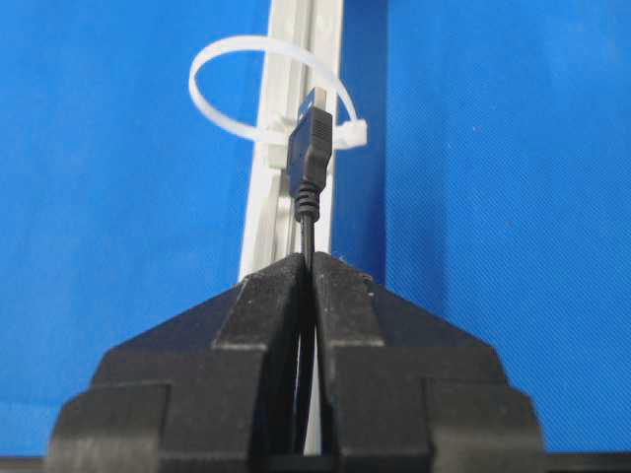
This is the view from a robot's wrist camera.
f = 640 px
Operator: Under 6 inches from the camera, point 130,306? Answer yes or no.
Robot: no
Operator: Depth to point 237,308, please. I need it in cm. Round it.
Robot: 10 centimetres from the camera.
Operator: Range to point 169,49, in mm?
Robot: 289 millimetres from the camera.
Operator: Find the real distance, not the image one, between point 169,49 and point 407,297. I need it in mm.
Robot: Roughly 156 millimetres.
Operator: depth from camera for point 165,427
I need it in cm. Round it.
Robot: About 7 centimetres.
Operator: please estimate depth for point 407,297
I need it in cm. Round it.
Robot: Around 24 centimetres.
